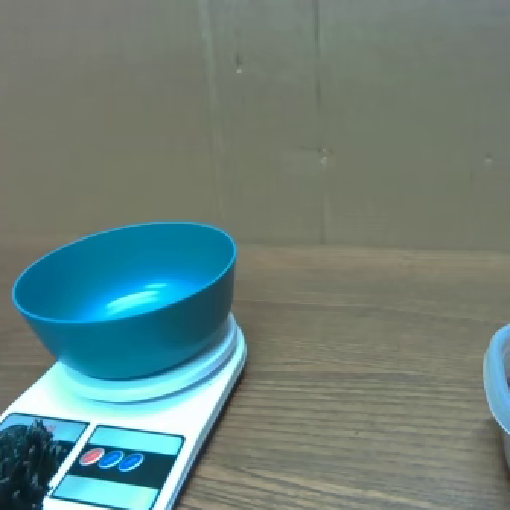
Which side of the photo is the red button at column 95, row 454 not on, right or left?
[A] right
[B] left
[A] right
If the gripper pulled the red button at column 95, row 454 sideways toward itself, which way would the red button at column 95, row 454 slide, right or left, from the camera's view?
[A] left
[B] right
[B] right
